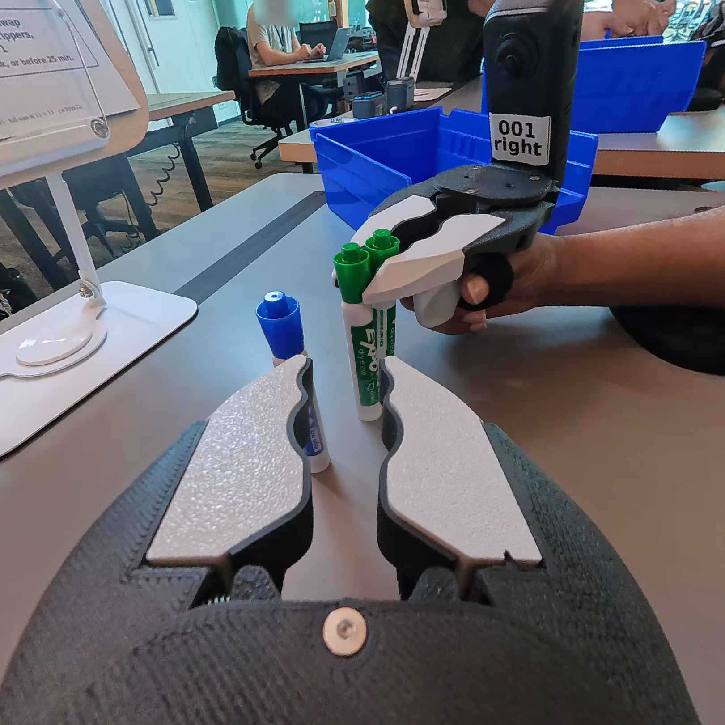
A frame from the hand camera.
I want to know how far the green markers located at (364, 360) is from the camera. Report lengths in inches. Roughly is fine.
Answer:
9 in
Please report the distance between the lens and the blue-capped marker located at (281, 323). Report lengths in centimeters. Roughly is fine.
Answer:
15 cm
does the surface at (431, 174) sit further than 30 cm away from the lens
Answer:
yes
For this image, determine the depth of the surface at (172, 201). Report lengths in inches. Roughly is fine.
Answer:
121 in
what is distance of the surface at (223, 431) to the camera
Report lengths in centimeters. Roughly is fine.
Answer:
9 cm
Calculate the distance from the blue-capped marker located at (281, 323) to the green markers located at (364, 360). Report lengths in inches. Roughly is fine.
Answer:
3 in
